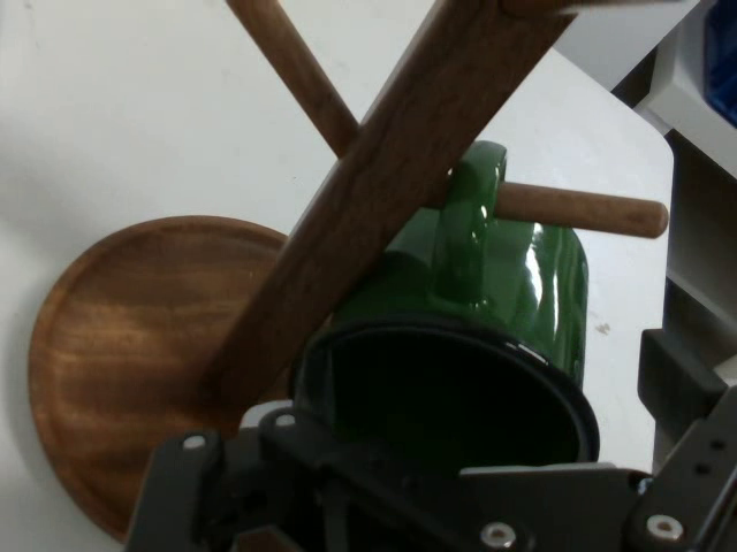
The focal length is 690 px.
which farther the surface at x=91, y=299 or the surface at x=131, y=51 - the surface at x=131, y=51
the surface at x=683, y=468 range from camera - 108 mm
closer: the surface at x=495, y=305 or the surface at x=42, y=466 - the surface at x=495, y=305
distance camera to the surface at x=113, y=252 - 270 mm
depth at the surface at x=8, y=40 - 313 mm
